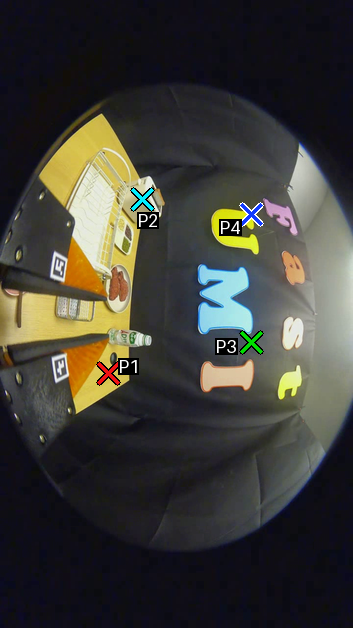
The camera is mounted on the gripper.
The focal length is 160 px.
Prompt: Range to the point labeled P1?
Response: 0.564 metres.

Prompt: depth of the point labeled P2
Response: It's 0.520 metres away.

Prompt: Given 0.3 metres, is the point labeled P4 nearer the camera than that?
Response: No

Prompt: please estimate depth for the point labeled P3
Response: Its depth is about 0.669 metres.

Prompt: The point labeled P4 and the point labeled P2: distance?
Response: Close to 0.721 metres.

